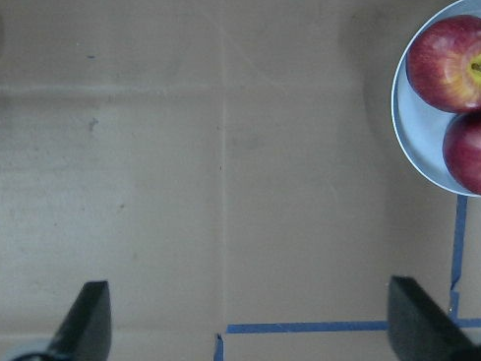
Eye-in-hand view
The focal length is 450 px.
Q: Camera's-eye view: which sideways move, left or right, would carry the gripper clear of the apple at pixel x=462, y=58?
A: left
Q: Gripper's leading side when heading for the apple, camera view: left or right?
A: right
